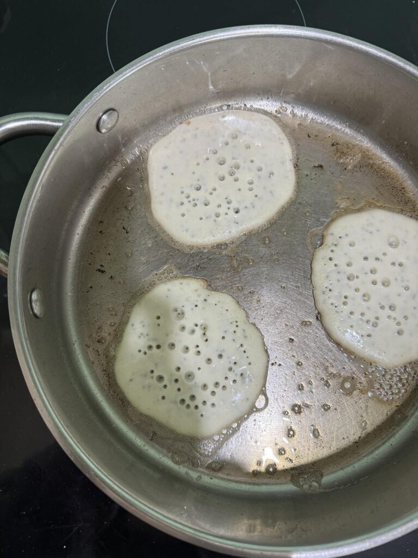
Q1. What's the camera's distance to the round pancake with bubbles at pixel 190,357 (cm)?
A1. Roughly 37.3cm

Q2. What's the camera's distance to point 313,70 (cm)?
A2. Roughly 38.8cm

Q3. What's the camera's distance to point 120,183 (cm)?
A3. Roughly 40.3cm

